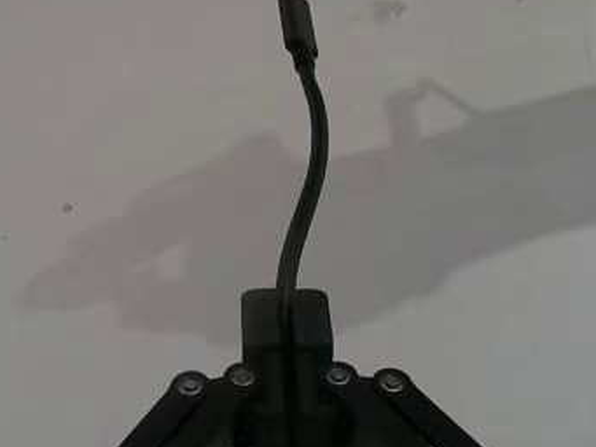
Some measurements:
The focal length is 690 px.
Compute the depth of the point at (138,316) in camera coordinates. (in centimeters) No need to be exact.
Approx. 31 centimeters.
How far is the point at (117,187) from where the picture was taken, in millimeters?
Approx. 367 millimeters.
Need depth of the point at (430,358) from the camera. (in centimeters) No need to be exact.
Approx. 25 centimeters.
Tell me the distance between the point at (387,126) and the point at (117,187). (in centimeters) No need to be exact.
Approx. 15 centimeters.
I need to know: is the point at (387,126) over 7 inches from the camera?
Yes.
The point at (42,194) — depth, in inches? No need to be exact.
Approx. 15 inches.
